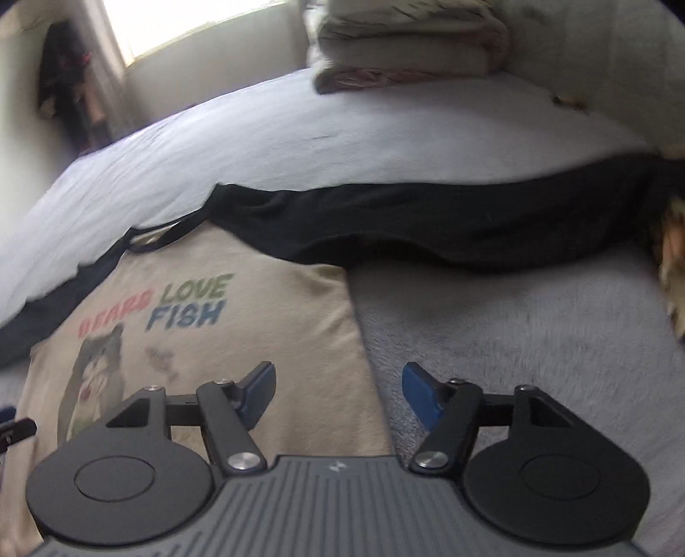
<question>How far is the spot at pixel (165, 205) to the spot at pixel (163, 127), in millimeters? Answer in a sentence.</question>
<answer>The distance from the spot at pixel (165, 205) to the spot at pixel (163, 127) is 912mm.</answer>
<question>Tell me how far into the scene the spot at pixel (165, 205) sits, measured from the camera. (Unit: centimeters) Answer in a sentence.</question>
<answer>From the lens, the spot at pixel (165, 205) is about 41.6cm away.</answer>
